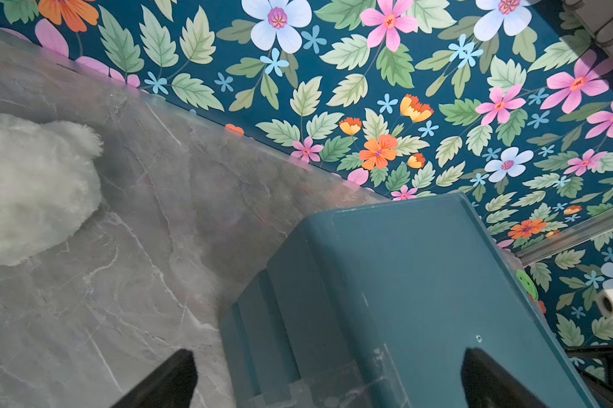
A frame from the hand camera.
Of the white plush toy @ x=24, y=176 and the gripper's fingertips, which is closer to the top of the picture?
The white plush toy @ x=24, y=176 is closer to the top edge than the gripper's fingertips.
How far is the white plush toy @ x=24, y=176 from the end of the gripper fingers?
Looks like 0.249 meters.
